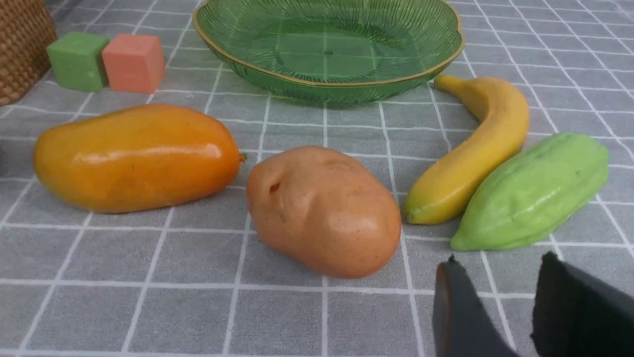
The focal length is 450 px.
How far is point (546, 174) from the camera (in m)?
0.26
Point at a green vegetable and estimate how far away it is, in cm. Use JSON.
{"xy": [532, 190], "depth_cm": 25.9}
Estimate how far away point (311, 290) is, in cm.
24.9
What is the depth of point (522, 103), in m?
0.34
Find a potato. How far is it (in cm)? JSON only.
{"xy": [322, 210], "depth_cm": 21.9}
